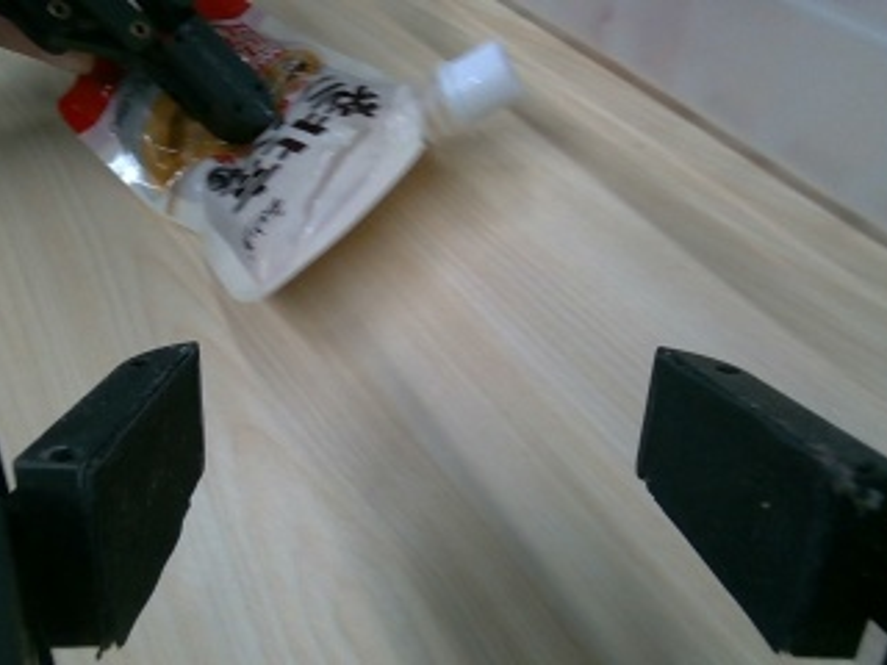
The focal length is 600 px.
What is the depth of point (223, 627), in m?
0.141
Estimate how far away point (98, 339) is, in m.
0.198
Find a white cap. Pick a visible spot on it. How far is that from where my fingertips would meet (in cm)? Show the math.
Where the fingertips would meet: at (409, 378), depth ≈ 11.2 cm
White cap: at (478, 84), depth ≈ 16.5 cm
Forward = object depth - fingertip depth = 16.5 - 11.2 = 5.3 cm
Right of the fingertips ≈ 2.3 cm
Down from the fingertips ≈ -7.7 cm
Total distance = √(forward² + right² + down²) = √(5.3² + 2.3² + (-7.7)²) = 9.6 cm
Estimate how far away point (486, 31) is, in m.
0.208
